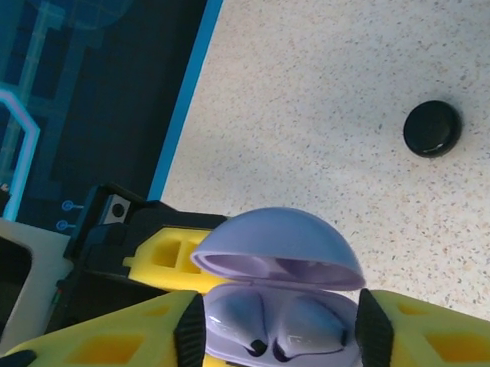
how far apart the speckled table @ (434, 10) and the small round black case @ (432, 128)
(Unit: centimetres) Approximately 12.2 cm
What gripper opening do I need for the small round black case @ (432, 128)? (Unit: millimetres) Approximately 45 mm
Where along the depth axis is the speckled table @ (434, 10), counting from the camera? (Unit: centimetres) Approximately 36.3 cm
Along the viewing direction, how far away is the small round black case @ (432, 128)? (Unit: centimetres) Approximately 32.3 cm
